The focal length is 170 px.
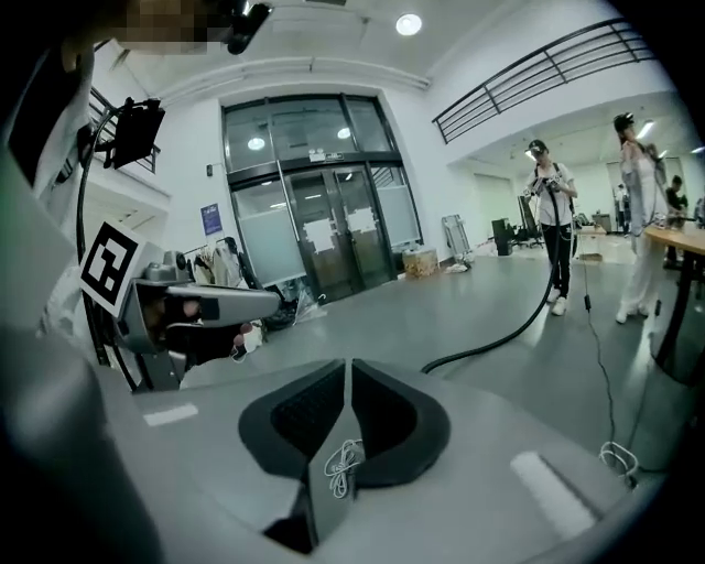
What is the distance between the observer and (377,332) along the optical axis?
1699 mm

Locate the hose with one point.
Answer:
[522, 327]

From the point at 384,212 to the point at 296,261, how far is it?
1.985 meters

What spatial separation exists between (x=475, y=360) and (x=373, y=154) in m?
3.709

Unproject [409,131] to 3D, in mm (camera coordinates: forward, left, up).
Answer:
(2876, -1303, 3249)

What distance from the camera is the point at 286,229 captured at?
8.717ft

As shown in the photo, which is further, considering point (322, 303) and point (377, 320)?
point (322, 303)

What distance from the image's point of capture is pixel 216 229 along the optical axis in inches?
80.16

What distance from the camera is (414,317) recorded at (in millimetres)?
1766

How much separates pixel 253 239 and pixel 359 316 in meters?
2.107

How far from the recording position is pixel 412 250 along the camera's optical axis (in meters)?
3.148

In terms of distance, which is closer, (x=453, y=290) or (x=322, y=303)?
(x=453, y=290)

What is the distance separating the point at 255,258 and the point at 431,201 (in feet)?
11.815

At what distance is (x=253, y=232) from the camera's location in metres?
2.498

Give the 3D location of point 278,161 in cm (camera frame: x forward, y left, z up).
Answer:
(239.1, 124.6, 200.6)

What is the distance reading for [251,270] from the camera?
2177 millimetres

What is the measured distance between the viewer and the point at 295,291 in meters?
2.851

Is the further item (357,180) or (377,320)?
(357,180)
